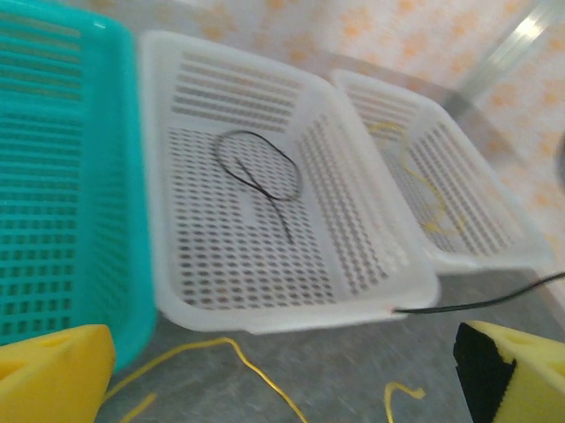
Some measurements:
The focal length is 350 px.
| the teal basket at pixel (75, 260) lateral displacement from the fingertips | Left 0.177m. |
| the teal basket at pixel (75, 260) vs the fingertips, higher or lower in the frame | Higher. |
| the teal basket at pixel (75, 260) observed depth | 0.295m. |
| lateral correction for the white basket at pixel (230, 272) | Left. |
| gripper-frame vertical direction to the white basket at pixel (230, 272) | Down. |
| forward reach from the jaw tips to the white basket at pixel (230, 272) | 0.224m. |
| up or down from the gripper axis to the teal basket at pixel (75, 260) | Down. |
